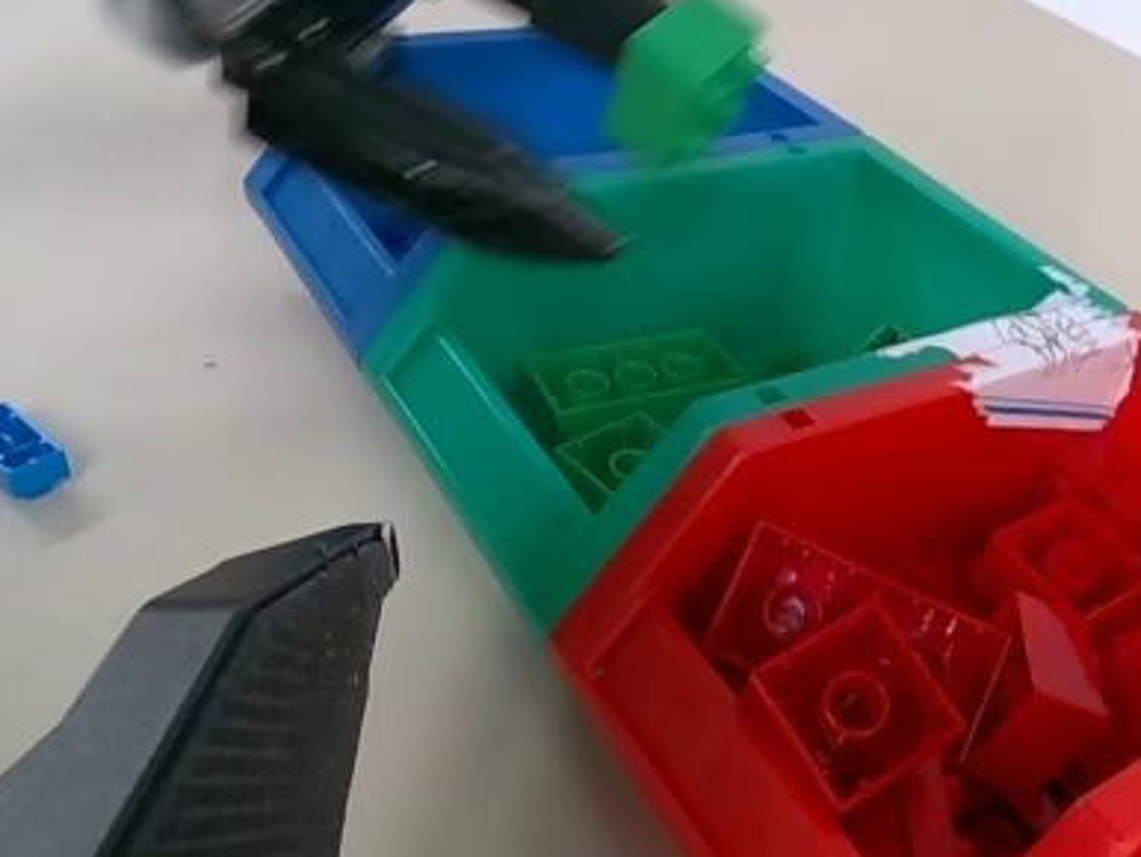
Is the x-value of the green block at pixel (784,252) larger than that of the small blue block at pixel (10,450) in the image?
yes
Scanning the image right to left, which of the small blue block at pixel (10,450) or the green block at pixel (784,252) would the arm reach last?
the small blue block
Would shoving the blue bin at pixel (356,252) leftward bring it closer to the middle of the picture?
no
